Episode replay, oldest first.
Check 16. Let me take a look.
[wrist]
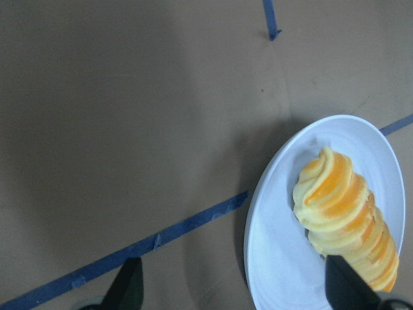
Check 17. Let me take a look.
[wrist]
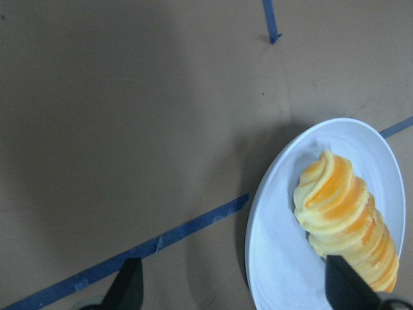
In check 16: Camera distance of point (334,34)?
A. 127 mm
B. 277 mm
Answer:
B
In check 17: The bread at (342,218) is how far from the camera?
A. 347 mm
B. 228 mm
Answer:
B
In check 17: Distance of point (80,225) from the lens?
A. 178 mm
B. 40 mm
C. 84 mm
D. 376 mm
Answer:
A
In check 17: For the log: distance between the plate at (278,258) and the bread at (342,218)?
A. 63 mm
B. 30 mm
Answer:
A
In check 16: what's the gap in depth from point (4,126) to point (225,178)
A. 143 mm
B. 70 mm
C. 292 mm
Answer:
B
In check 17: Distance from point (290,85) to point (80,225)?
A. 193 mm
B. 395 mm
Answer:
A
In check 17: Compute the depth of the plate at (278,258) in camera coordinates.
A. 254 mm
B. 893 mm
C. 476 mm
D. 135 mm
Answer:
A
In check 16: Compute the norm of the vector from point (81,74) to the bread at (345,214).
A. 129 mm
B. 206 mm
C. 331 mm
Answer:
B
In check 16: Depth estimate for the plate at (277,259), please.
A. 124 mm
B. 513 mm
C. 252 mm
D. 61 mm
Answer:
C
